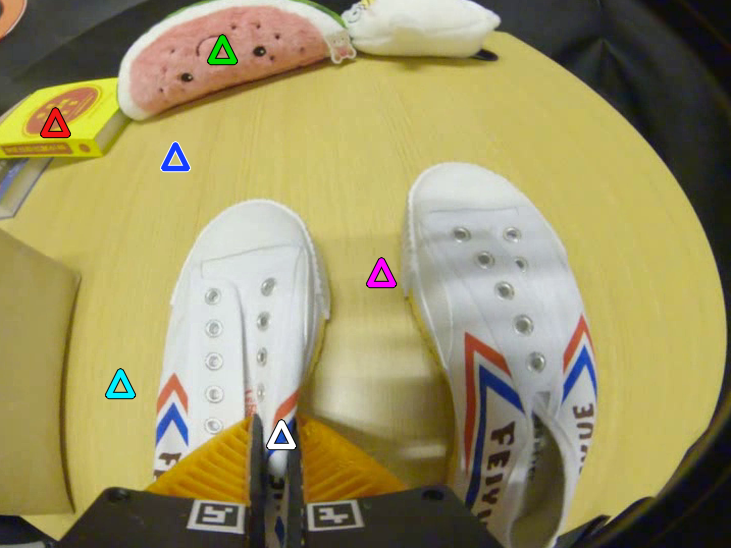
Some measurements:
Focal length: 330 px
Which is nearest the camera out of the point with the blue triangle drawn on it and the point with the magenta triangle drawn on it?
Pretty sure it's the point with the magenta triangle drawn on it.

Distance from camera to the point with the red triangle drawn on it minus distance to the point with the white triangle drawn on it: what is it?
13.6 cm behind.

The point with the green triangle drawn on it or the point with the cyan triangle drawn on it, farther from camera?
The point with the green triangle drawn on it is the more distant one.

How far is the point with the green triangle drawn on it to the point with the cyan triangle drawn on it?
I'd say 38.8 cm.

